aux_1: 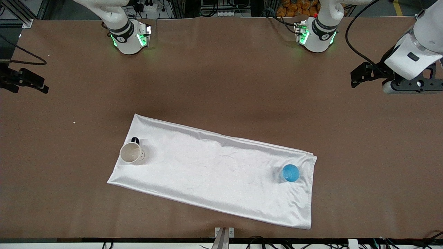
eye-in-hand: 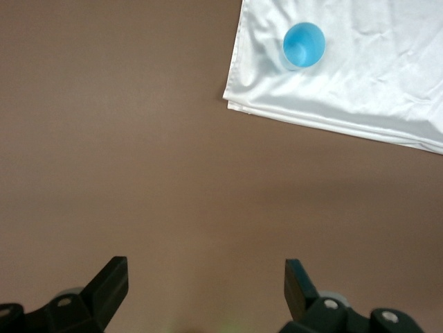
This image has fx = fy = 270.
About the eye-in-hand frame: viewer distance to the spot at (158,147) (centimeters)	58.9
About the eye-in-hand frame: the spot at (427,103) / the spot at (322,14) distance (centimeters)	29.0
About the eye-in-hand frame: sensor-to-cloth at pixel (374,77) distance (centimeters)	55.4
